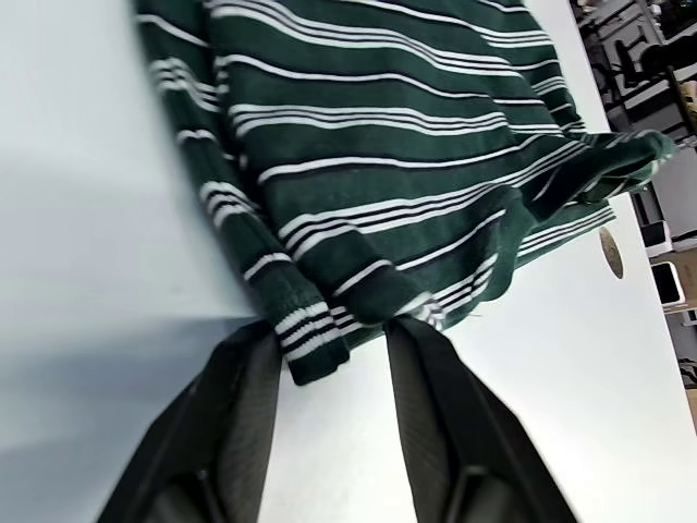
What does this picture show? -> A black two-fingered gripper is at the edge of a dark green garment with white and black stripes, which lies on a white surface with a cluttered area in the background.
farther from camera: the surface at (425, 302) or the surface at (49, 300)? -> the surface at (425, 302)
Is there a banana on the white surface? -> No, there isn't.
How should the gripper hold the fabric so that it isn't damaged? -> Pinch it gently, without yanking.
